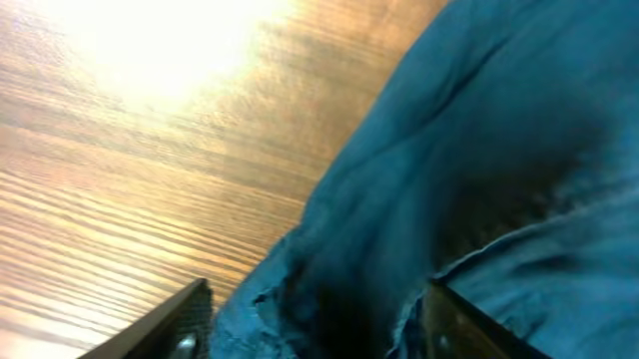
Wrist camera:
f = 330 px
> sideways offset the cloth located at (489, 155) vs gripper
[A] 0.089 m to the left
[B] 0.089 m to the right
[B] 0.089 m to the right
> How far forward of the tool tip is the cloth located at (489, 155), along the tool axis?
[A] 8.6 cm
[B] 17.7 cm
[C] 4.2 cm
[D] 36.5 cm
[A] 8.6 cm
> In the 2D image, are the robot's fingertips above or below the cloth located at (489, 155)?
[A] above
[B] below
[B] below
